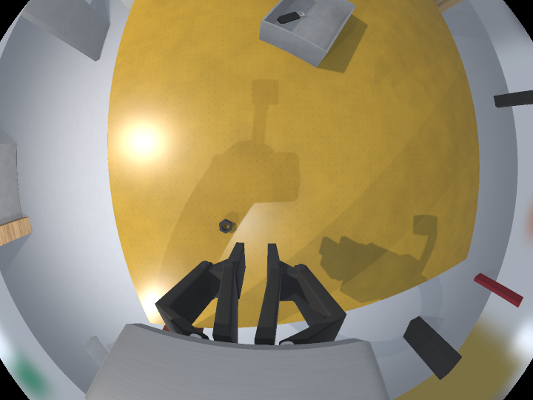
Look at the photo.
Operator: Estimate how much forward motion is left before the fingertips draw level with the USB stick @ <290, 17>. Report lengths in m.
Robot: 0.167 m
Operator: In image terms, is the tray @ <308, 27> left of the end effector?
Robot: No
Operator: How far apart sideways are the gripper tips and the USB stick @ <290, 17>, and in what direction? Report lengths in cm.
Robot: Right 4.1 cm
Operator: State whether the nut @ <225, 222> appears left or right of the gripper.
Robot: Left
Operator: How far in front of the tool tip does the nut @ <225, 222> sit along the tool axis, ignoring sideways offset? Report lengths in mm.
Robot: 105 mm
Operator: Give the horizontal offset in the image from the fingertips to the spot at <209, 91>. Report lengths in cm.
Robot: Left 7.4 cm
